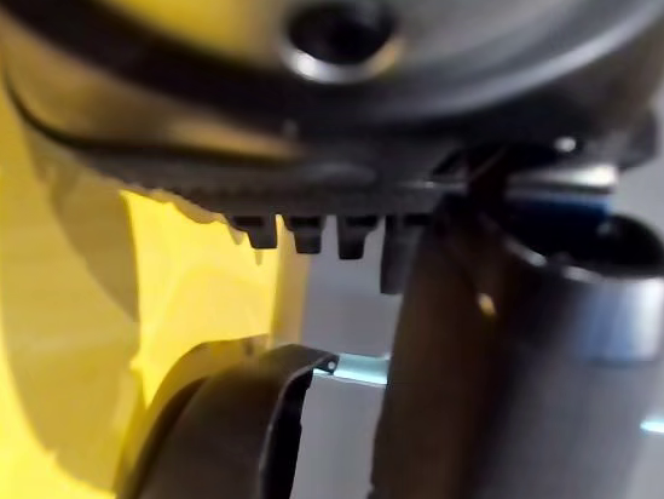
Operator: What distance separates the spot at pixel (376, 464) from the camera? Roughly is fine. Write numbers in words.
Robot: Seven centimetres
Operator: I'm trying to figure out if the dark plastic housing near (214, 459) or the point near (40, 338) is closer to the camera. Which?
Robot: The point near (40, 338)
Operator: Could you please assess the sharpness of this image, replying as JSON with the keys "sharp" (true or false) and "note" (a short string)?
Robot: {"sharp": false, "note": "The image is soft and blurry, with little fine detail."}
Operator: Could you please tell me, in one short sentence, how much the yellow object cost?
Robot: I can't tell its price from the photo.
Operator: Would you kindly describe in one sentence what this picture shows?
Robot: It is a blurry close-up of dark, rounded mechanical-looking parts, including a row of small dark teeth or tabs, in front of a bright yellow surface and a grey background.
